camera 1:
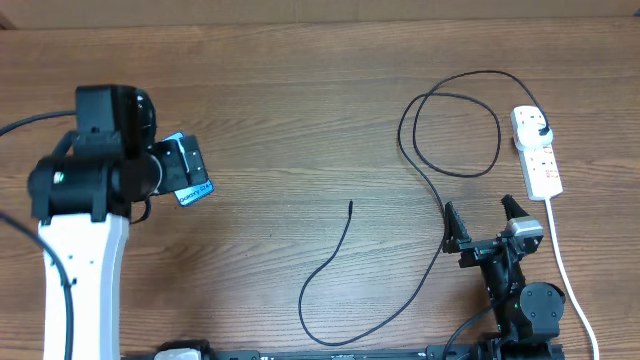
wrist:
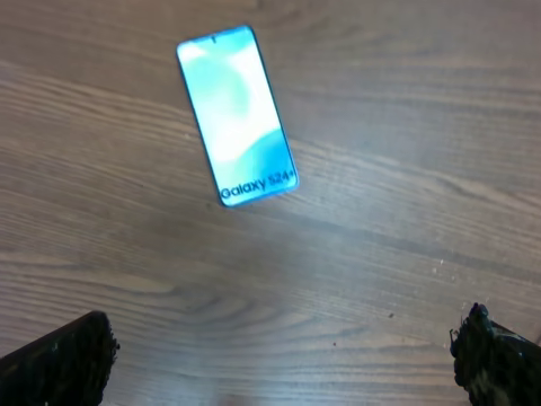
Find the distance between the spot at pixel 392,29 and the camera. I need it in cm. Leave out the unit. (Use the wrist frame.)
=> 34.8
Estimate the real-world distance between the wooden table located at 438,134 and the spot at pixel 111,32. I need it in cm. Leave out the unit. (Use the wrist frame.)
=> 32.6
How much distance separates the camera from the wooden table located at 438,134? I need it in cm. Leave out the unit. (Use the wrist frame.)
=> 34.8
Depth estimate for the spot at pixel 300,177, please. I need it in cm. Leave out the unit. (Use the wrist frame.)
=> 34.8
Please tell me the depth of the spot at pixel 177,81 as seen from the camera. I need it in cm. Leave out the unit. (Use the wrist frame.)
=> 34.8
